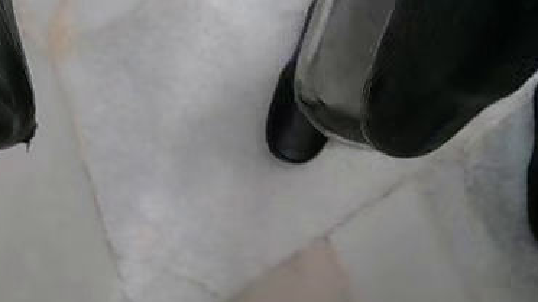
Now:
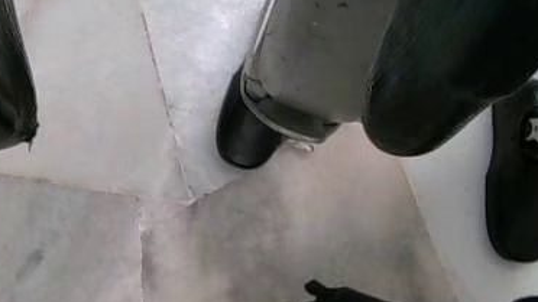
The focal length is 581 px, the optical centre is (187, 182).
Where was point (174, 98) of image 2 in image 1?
[120, 249]
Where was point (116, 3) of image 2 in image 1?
[57, 155]
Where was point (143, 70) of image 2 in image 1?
[89, 221]
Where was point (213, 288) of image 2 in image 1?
out of view
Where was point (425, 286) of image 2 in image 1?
out of view
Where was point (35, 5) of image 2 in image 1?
out of view
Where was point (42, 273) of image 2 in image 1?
out of view
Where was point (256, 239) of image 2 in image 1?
out of view
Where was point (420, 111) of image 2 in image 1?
on the gripper
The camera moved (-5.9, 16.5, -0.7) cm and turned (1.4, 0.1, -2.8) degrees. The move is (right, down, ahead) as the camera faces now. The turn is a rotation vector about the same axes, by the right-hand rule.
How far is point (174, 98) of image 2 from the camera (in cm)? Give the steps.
In image 1: (120, 249)
Lens distortion: small
Corrected for the turn = (120, 249) rotated by (-1.4, -0.1, 2.8) degrees = (115, 260)
Disparity in y = 260 - 98 = 162 px
Pixels from centre = 260 - 182 = 78 px
Depth = (focal length * move down - pixels from centre * move ahead) / disparity = (581 * 16.5 - 78 * (-0.7)) / 162 = (9586.5 - (-54.6)) / 162 = 9641.1 / 162 = 59.5 cm
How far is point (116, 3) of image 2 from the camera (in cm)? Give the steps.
In image 1: (57, 155)
Lens distortion: small
Corrected for the turn = (57, 155) rotated by (-1.4, -0.1, 2.8) degrees = (57, 163)
Disparity in y = 163 - 3 = 160 px
Pixels from centre = 163 - 182 = -19 px
Depth = (focal length * move down - pixels from centre * move ahead) / disparity = (581 * 16.5 - (-19) * (-0.7)) / 160 = (9586.5 - 13.3) / 160 = 9573.2 / 160 = 59.8 cm
